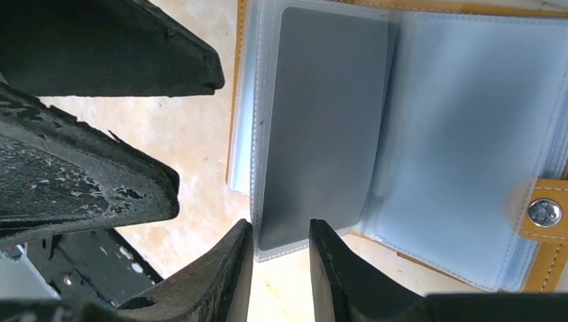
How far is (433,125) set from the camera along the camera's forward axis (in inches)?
5.75

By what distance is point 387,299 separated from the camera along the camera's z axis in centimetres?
7.2

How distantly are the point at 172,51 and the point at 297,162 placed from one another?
5.5 cm

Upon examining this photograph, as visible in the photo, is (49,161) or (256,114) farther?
(256,114)

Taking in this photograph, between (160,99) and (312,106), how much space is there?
146mm

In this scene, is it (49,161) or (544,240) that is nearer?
(49,161)

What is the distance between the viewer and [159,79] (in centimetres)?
11.8

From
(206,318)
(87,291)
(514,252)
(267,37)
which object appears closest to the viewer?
(206,318)

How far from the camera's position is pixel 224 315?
0.077 metres

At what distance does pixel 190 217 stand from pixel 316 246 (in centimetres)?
15.5

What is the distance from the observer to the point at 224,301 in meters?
0.082

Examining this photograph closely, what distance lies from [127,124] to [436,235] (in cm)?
21.4

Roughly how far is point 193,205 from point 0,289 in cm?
37.5

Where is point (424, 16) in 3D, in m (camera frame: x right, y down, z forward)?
(0.052, -0.053, 0.144)

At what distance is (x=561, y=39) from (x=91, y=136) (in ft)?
0.445

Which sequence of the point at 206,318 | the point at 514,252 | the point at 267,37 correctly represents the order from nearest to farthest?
the point at 206,318 < the point at 267,37 < the point at 514,252

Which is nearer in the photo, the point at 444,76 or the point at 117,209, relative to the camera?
the point at 117,209

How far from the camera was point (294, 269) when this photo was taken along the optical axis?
0.698ft

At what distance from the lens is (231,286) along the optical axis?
0.297ft

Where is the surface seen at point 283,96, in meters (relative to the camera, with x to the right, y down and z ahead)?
(0.000, -0.020, 0.124)

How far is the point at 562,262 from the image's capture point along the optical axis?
13.6 cm

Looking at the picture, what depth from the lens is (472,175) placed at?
14.0cm

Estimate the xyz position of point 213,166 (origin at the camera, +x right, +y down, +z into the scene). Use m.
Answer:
(-0.042, 0.003, 0.232)
